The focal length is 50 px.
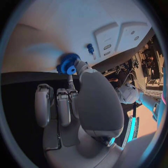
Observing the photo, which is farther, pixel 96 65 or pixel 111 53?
pixel 96 65

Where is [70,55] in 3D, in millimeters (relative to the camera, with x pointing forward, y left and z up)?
(116, 32, 62)

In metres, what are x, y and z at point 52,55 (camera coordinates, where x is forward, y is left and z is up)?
(0.084, 0.068, 0.051)

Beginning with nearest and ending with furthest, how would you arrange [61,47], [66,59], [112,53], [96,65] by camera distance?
[61,47], [66,59], [112,53], [96,65]

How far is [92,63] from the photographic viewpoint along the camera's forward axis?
218 millimetres

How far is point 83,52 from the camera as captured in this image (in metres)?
0.122

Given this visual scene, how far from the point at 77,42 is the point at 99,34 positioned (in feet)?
0.152

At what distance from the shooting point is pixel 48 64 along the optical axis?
0.347 ft

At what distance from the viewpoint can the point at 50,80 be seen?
0.233 meters

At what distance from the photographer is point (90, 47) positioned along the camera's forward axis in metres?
0.099

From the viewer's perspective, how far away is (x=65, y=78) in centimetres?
30.2

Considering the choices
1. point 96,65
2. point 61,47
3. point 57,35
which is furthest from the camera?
point 96,65

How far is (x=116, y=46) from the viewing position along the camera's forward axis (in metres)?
0.115

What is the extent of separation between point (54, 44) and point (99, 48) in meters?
0.109

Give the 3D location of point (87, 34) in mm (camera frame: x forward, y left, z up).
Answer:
(71, -8, 75)

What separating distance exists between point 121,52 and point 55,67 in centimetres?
28.5

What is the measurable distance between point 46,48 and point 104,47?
0.467 feet

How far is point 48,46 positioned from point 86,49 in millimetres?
89

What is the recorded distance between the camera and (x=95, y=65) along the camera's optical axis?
24.9 cm

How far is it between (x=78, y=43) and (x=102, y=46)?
66mm

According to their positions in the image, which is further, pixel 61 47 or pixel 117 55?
pixel 117 55

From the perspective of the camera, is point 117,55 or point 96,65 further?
point 96,65

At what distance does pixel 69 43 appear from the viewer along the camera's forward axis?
0.078 meters
